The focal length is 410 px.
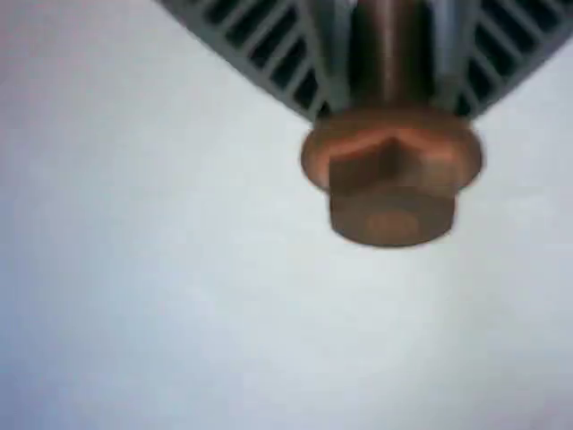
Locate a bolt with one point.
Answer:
[391, 175]

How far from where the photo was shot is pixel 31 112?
163 millimetres

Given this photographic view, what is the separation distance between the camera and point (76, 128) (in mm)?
167

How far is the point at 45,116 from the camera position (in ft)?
0.54

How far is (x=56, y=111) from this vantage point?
164 mm

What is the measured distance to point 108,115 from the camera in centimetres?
16.5

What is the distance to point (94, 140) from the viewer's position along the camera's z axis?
0.555 feet

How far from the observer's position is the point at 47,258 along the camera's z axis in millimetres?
188
